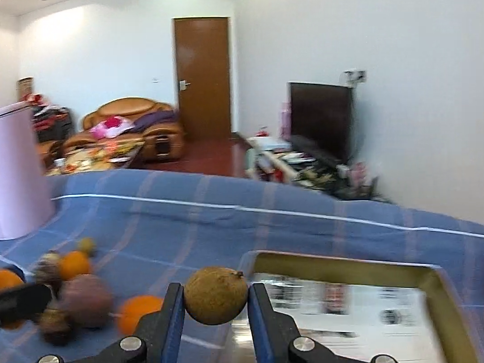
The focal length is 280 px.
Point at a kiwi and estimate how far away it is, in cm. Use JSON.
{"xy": [216, 292], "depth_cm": 10.6}
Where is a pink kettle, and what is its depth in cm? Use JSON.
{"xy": [0, 140], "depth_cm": 31.5}
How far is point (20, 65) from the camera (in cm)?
314.6
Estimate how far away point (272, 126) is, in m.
2.755
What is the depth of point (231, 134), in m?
4.344
